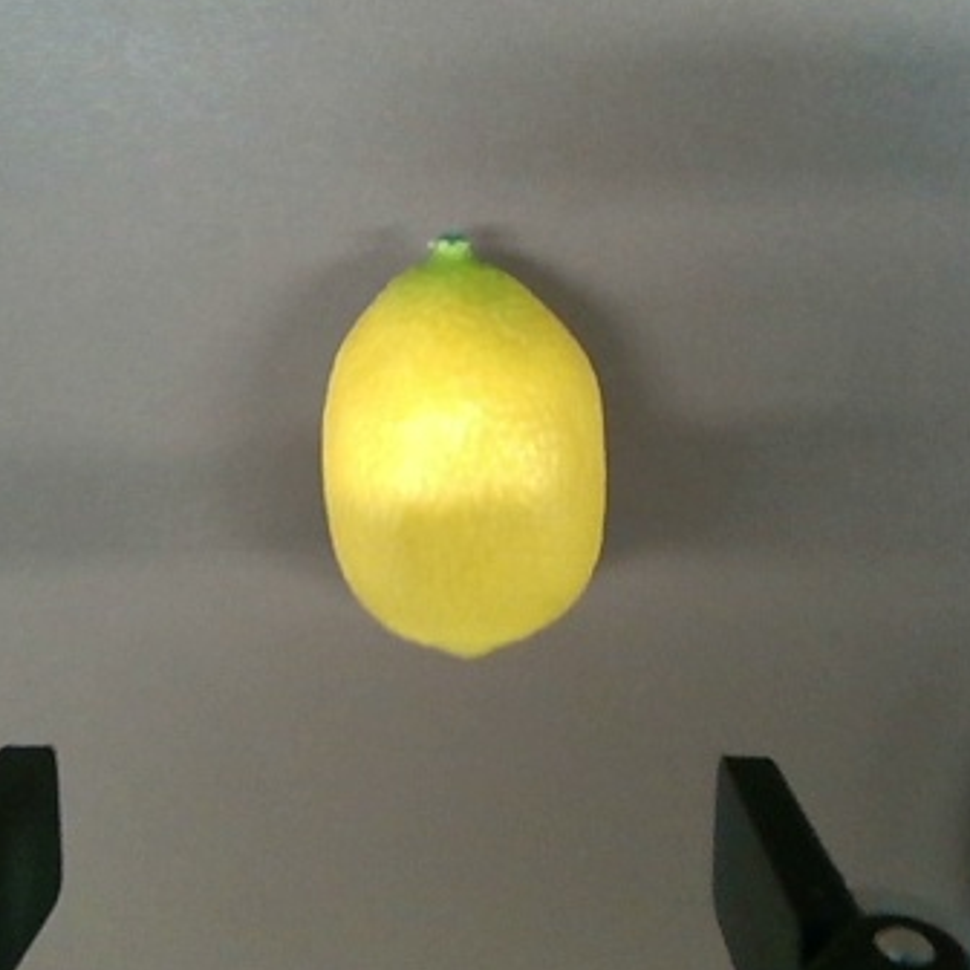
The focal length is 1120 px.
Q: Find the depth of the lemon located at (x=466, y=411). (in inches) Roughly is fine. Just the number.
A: 9
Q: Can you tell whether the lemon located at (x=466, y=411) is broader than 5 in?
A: no
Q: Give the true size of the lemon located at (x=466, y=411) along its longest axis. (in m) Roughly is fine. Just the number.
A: 0.09
